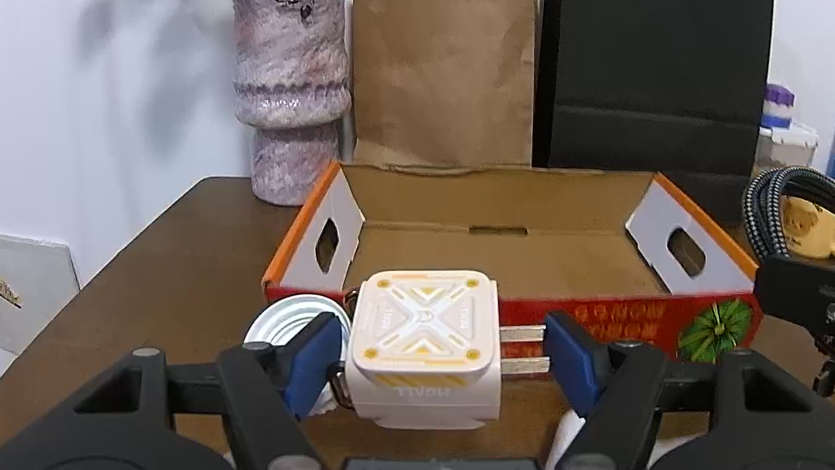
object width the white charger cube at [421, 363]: 40 millimetres
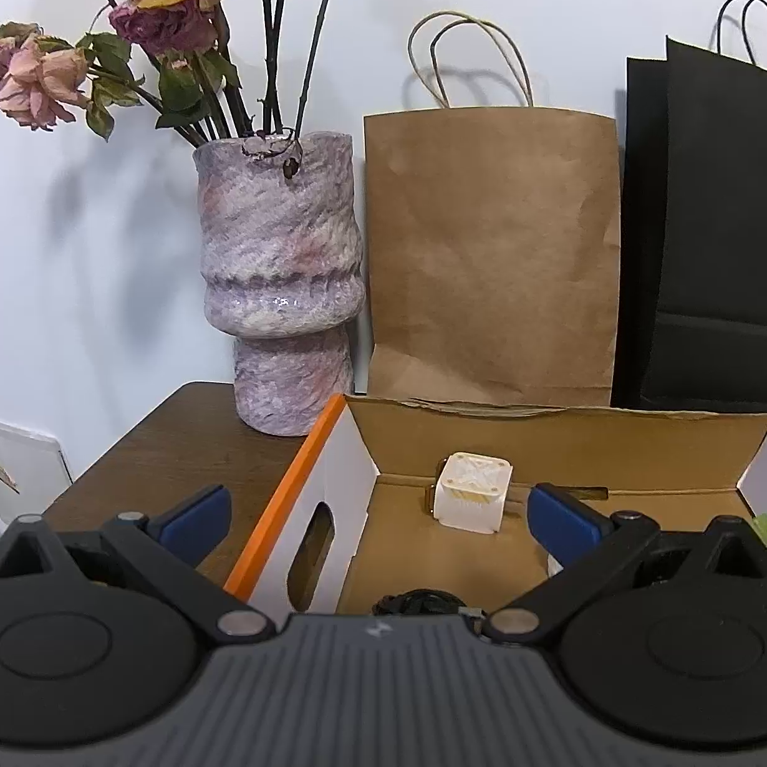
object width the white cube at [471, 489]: 42 millimetres
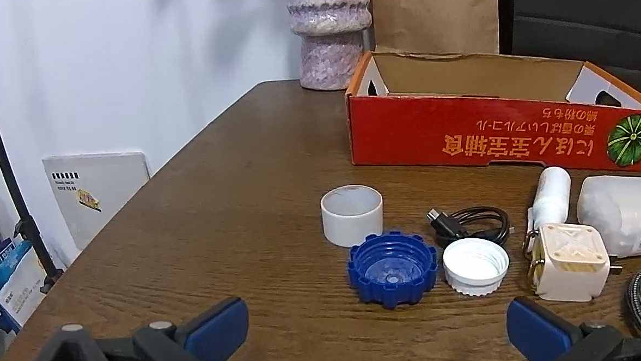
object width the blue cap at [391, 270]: 52 millimetres
